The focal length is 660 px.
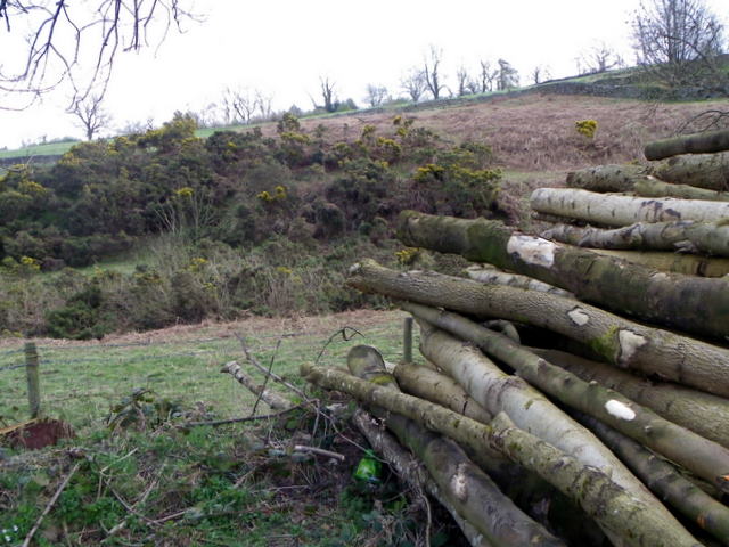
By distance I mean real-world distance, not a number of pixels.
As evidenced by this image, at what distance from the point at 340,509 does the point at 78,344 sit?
10.5 m

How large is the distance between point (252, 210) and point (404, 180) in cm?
566

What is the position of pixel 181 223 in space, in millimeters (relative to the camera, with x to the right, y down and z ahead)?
(-6214, -1684, 22375)

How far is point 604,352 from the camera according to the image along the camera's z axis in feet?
11.0

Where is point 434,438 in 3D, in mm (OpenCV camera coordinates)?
(382, 898, 3590)

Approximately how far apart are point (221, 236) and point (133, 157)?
7.17m

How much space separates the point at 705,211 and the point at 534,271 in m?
1.11

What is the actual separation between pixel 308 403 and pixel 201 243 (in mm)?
16264

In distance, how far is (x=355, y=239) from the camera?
817 inches

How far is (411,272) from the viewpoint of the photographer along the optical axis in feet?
15.2

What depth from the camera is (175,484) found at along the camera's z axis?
13.0ft

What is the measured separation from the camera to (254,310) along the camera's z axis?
14.8 metres

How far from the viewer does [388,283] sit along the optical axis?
473 cm

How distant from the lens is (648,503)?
2.49 metres

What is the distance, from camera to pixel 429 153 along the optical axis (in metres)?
25.6

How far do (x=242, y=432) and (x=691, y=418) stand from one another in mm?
2905

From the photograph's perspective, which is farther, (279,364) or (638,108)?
(638,108)

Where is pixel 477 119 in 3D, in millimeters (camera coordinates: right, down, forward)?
(5864, -7986, 34062)

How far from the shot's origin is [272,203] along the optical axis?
22.9 meters

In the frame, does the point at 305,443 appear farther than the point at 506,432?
Yes

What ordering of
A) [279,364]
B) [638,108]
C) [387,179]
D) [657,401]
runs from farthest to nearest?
[638,108], [387,179], [279,364], [657,401]

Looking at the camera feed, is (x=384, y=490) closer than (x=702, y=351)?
No

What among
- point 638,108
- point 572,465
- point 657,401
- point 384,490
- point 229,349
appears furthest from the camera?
point 638,108
